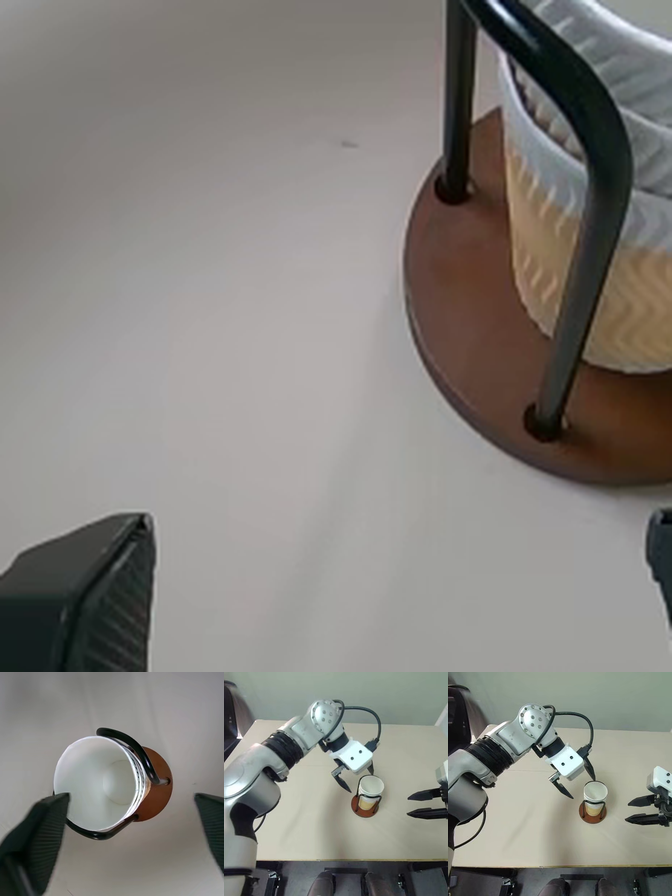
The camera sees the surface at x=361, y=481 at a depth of 26.2 cm.
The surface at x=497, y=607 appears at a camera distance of 24.9 cm.
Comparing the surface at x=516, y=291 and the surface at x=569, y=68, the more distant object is the surface at x=516, y=291.
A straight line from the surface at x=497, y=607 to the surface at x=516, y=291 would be 7.4 cm long.
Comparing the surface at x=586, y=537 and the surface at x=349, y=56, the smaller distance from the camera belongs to the surface at x=586, y=537.
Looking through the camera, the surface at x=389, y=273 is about 28.3 cm away.
